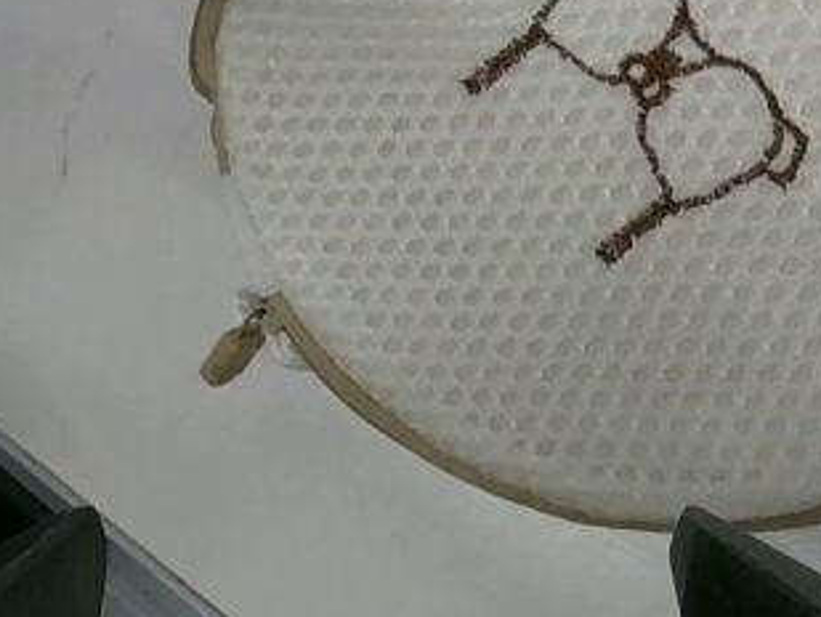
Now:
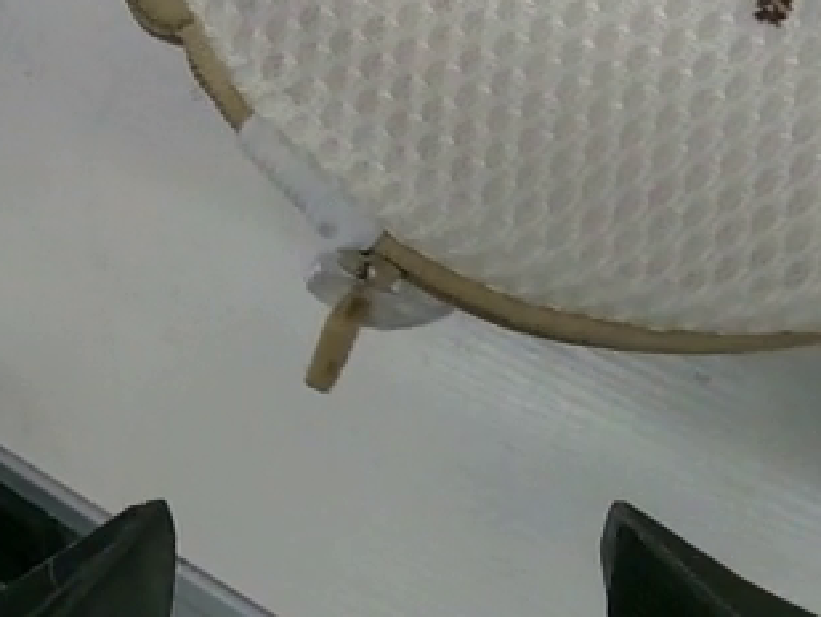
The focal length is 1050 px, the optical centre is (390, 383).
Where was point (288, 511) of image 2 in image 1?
[277, 546]
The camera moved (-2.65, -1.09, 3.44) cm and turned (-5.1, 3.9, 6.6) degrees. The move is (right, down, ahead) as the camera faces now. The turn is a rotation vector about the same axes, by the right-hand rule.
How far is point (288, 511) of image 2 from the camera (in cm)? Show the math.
In image 1: (277, 546)
Lens distortion: small
Without the rotation = (277, 546) rotated by (5.1, -3.9, -6.6) degrees = (220, 469)
Parallax in x = 220 - 288 = -68 px
Pixels from centre = 220 - 390 = -170 px
Depth = (focal length * move right - pixels from centre * move ahead) / parallax = (1050 * (-2.65) - (-170) * 3.44) / (-68) = (-2782.5 - (-584.8)) / (-68) = -2197.7 / (-68) = 32.3 cm
